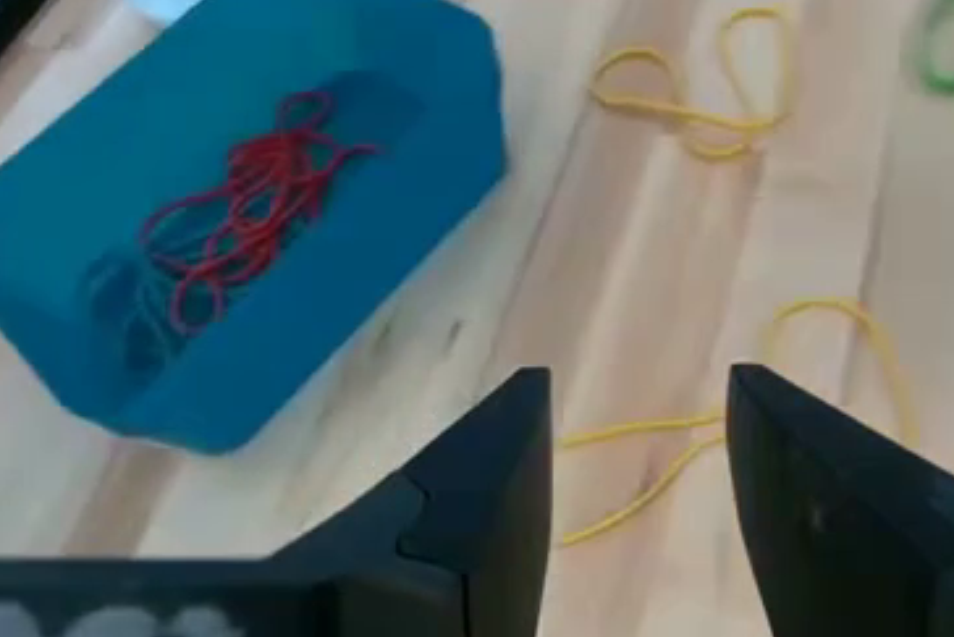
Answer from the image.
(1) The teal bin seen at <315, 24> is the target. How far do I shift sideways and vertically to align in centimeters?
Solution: left 12.4; up 2.5
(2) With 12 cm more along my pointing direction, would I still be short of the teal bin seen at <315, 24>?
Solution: Yes
